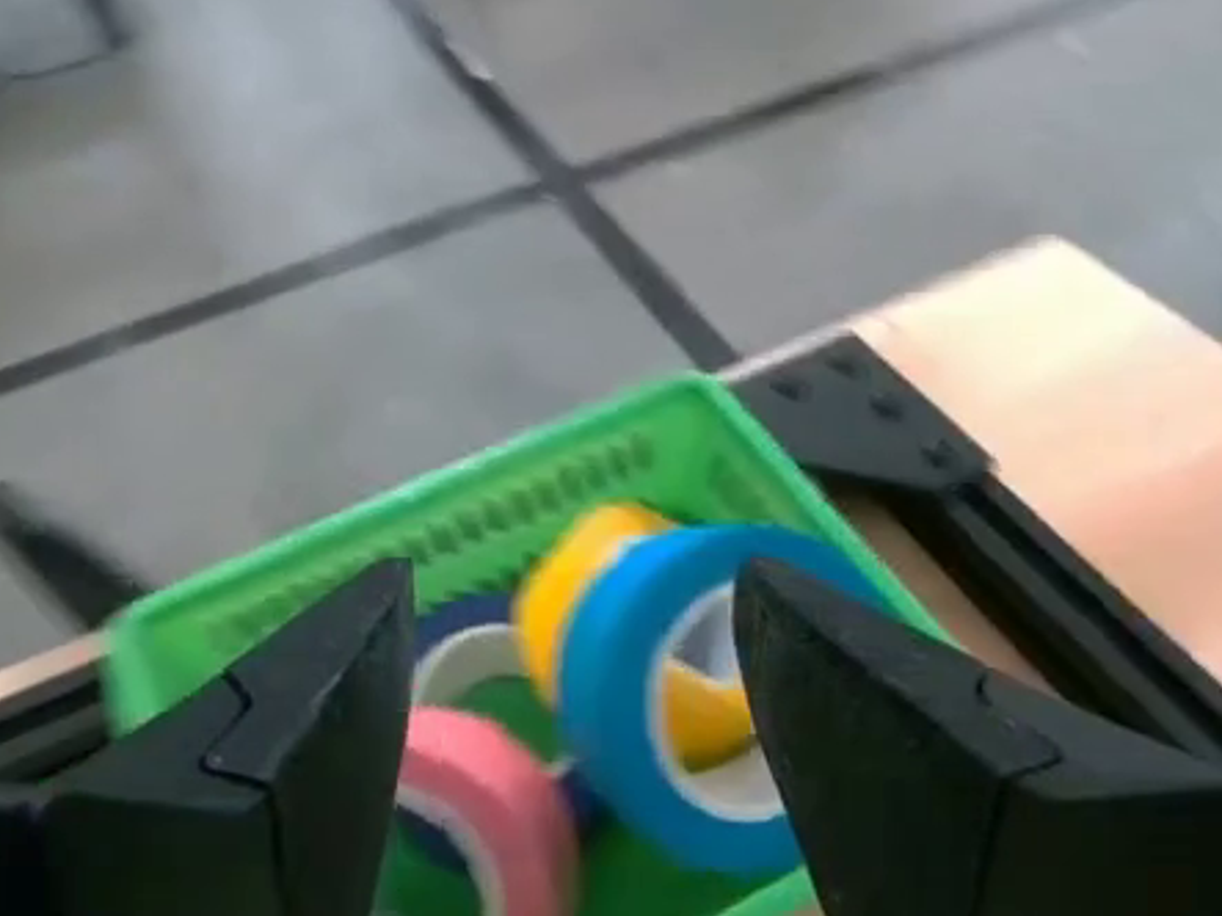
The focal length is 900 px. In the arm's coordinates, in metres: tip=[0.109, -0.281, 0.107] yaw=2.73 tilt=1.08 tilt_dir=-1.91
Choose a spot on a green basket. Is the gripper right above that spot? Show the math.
Green basket: pixel (666, 448)
Spot straight below the gripper: (618, 791)
Error right in the image ≈ 0.020 m
Error up in the image ≈ 0.096 m
Image right, in the arm's axes = (cos(yaw), sin(yaw)) = (cos(2.73), sin(2.73)) = (-0.916, 0.400)
Image up, in the arm's axes = (-sin(yaw), cos(yaw)) = (-0.400, -0.916)
Move = error right · image right + error up · image up = 0.020 · (-0.916, 0.400) + 0.096 · (-0.400, -0.916) = (-0.057, -0.080) m
New position = tip + move = (0.109, -0.281) + (-0.057, -0.080) = (0.052, -0.361) m
Distance to move = √((-0.057)² + (-0.080)²) = 0.098 m
Lined up (within 0.02 m)? 0.098 ≥ 0.02, so no
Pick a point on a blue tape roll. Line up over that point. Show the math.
Blue tape roll: pixel (726, 837)
Spot straight below the gripper: (618, 791)
Error right in the image ≈ 0.019 m
Error up in the image ≈ -0.006 m
Image right, in the arm's axes = (cos(yaw), sin(yaw)) = (cos(2.73), sin(2.73)) = (-0.916, 0.400)
Image up, in the arm's axes = (-sin(yaw), cos(yaw)) = (-0.400, -0.916)
Move = error right · image right + error up · image up = 0.019 · (-0.916, 0.400) + (-0.006) · (-0.400, -0.916) = (-0.015, 0.013) m
New position = tip + move = (0.109, -0.281) + (-0.015, 0.013) = (0.094, -0.268) m
Distance to move = √((-0.015)² + 0.013²) = 0.01985 m
Lined up already (within 0.02 m)? 0.01985 < 0.02, so yes
